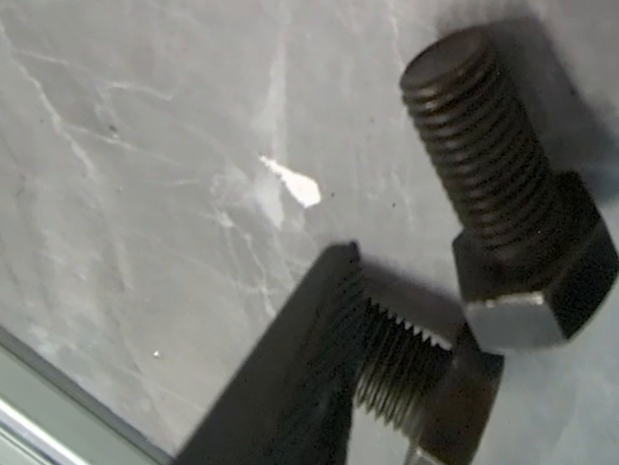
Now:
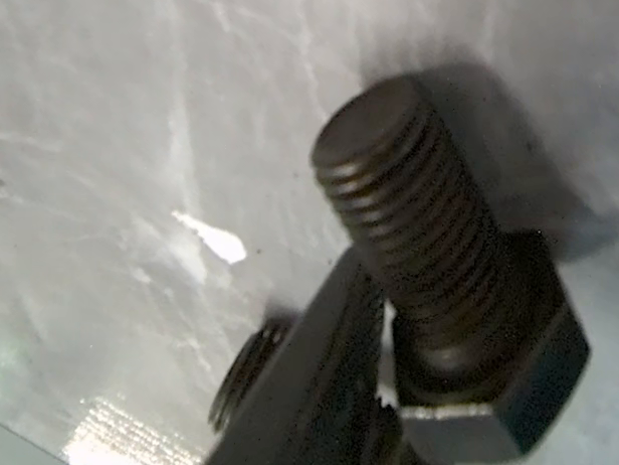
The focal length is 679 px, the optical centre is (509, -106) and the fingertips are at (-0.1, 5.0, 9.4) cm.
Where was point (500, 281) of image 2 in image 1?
[550, 195]
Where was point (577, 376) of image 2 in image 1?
[610, 285]
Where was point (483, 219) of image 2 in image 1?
[535, 147]
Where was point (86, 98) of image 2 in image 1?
[202, 50]
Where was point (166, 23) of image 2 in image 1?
out of view
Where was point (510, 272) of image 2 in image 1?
[556, 194]
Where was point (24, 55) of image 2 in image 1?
[155, 11]
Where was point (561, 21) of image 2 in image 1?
out of view
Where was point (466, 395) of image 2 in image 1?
[521, 285]
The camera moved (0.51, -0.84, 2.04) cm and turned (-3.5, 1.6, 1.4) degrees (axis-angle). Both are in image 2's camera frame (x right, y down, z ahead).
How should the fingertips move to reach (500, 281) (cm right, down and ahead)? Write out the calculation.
Match in image 1: (550, 195)
Lens distortion: small
Without the rotation = (550, 195) rotated by (3.5, -1.6, -1.4) degrees = (537, 145)
Disparity in y = 145 - 281 = -136 px
Pixels from centre = 145 - (-106) = 251 px
Depth = (focal length * move down - pixels from centre * move ahead) / disparity = (679 * (-0.84) - 251 * 2.04) / (-136) = (-570.36 - 512.04) / (-136) = -1082.4 / (-136) = 8.0 cm
Right of the camera ≈ -0.1 cm
Down from the camera ≈ 4.2 cm
Offset = (right, down, depth) - fingertips = (-0.1, 4.2, 8.0) - (-0.1, 5.0, 9.4) = (0.0, -0.8, -1.4) cm
Would the fingertips close on that exact spot? maybe
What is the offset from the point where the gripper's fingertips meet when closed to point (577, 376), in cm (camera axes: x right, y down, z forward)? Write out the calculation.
Match in image 1: (610, 285)
Lens distortion: small
Without the rotation = (610, 285) rotated by (3.5, -1.6, -1.4) degrees = (596, 228)
Disparity in y = 228 - 376 = -148 px
Pixels from centre = 228 - (-106) = 334 px
Depth = (focal length * move down - pixels from centre * move ahead) / disparity = (679 * (-0.84) - 334 * 2.04) / (-148) = (-570.36 - 681.36) / (-148) = -1251.72 / (-148) = 8.5 cm
Right of the camera ≈ 0.9 cm
Down from the camera ≈ 5.6 cm
Offset = (right, down, depth) - fingertips = (0.9, 5.6, 8.5) - (-0.1, 5.0, 9.4) = (1.0, 0.6, -0.9) cm
Would the fingertips close on that exact spot? yes
